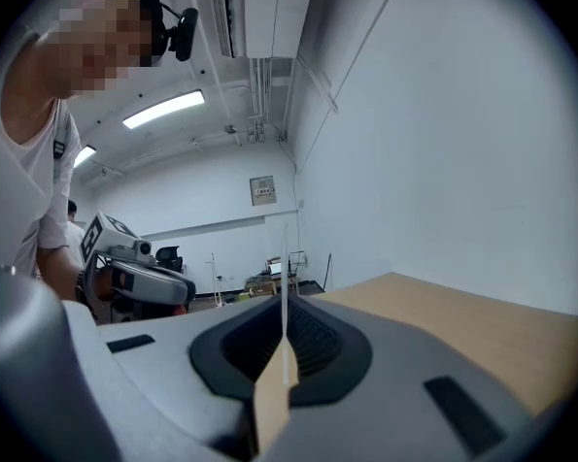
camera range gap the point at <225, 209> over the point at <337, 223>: 3.7 ft.
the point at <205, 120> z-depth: 6.3 ft.
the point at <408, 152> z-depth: 1.7 ft.
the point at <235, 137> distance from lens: 7.4 ft.
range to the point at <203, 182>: 8.1 ft.
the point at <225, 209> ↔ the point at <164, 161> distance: 6.0 ft.
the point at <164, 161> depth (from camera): 7.7 ft.
